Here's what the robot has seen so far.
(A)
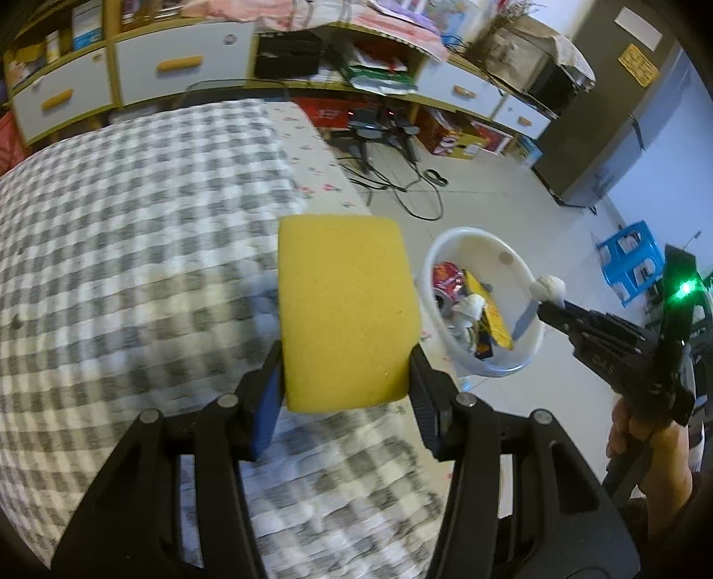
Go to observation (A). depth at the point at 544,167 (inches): 49.7
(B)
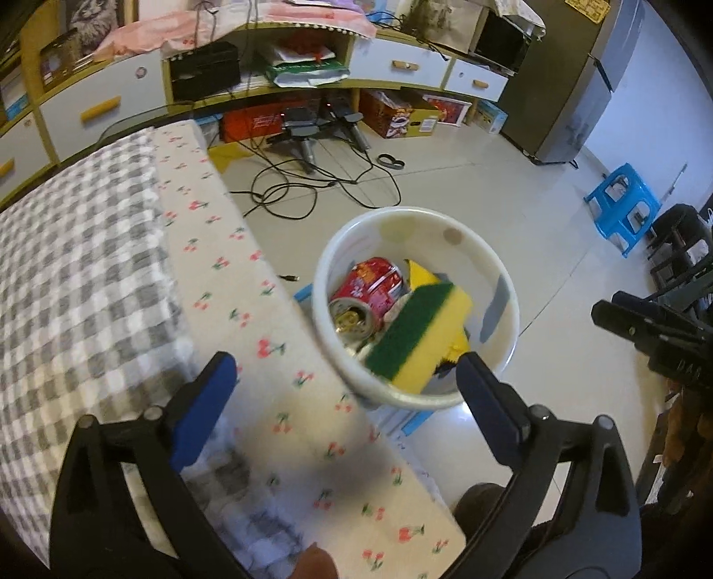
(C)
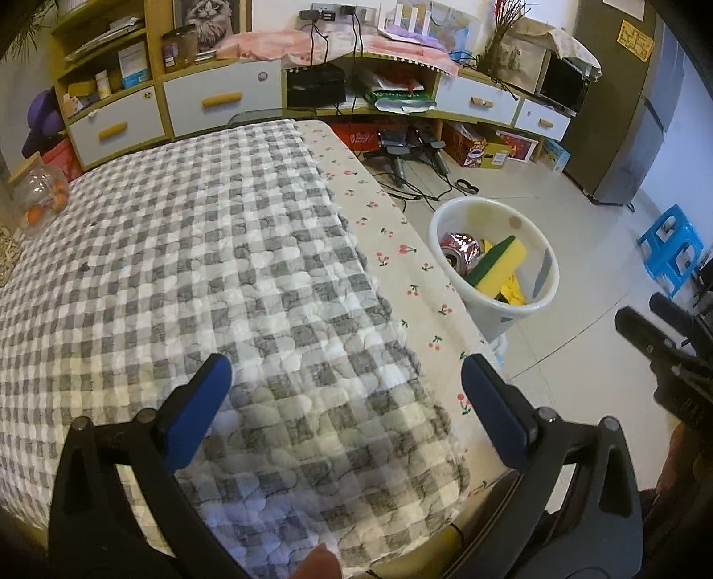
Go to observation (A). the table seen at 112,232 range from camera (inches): 7.1
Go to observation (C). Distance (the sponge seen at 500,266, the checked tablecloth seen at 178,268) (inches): 12.7
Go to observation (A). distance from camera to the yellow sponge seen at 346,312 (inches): 4.2
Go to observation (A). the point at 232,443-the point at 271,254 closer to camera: point at 232,443
